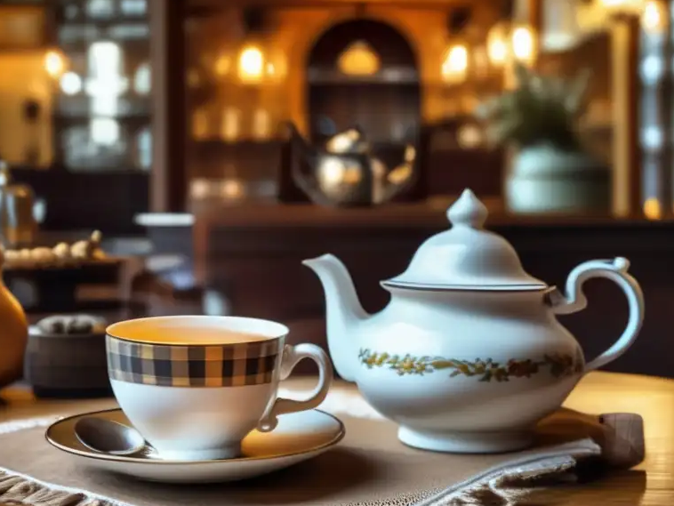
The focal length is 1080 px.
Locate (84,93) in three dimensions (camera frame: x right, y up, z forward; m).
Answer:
(-2.01, 1.27, 8.48)

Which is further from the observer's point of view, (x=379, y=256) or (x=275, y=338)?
(x=379, y=256)

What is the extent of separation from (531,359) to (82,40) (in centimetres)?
808

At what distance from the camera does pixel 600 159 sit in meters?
3.26

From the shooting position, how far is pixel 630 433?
90 centimetres

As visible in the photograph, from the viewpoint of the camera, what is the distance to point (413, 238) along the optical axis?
290cm

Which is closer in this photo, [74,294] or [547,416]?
[547,416]

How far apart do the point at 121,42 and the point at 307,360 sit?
650 cm

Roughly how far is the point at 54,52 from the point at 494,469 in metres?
7.71

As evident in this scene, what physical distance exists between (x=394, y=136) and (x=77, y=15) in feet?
9.04

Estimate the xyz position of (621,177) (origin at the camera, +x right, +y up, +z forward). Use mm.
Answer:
(1711, 456, 6557)

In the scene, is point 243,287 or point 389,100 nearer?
point 243,287

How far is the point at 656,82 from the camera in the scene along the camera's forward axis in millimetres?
6086

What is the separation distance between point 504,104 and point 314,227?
72 cm

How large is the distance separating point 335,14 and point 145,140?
1919mm

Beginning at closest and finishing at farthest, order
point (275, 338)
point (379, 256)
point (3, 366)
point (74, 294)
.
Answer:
point (275, 338) → point (3, 366) → point (74, 294) → point (379, 256)

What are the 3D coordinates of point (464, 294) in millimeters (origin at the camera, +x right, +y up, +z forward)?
(104, -34, 883)

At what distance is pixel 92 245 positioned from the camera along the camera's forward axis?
2.14 metres

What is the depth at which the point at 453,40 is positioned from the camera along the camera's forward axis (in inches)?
302

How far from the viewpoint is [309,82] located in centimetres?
777

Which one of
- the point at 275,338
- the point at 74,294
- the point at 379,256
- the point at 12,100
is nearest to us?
the point at 275,338

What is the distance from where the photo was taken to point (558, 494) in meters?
0.82

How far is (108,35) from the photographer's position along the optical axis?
8471mm
